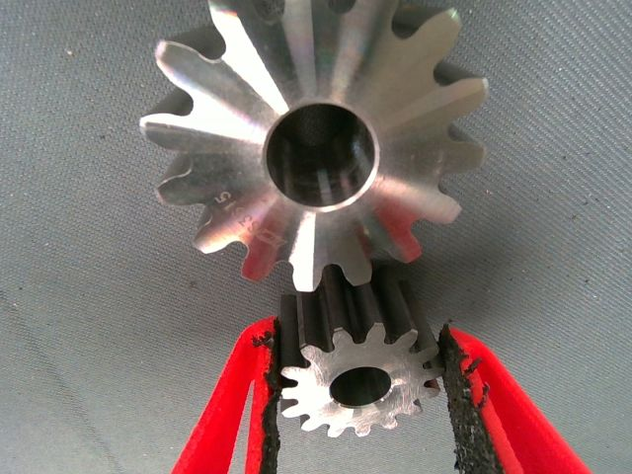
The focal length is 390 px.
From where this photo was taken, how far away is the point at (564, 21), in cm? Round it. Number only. 8
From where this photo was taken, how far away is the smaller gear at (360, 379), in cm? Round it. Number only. 10
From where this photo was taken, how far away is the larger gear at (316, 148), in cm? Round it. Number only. 8
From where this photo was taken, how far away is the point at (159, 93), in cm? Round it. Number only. 8
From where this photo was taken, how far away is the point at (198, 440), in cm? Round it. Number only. 6
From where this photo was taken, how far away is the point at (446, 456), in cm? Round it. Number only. 17
